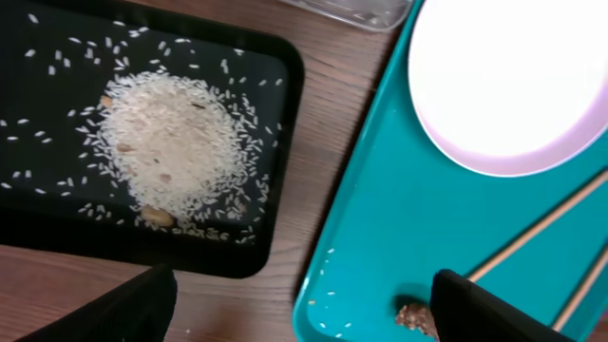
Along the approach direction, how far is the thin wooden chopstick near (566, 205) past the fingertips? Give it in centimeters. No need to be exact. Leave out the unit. 18
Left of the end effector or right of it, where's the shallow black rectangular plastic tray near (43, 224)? left
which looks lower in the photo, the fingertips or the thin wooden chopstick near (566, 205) the fingertips
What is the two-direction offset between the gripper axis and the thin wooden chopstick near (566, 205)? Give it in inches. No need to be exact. 10 right, then 3 down
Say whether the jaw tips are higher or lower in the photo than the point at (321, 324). higher
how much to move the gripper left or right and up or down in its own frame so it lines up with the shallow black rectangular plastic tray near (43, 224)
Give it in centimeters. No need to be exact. 22 left, then 8 down
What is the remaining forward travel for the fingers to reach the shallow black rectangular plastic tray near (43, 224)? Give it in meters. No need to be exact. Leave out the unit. 0.14
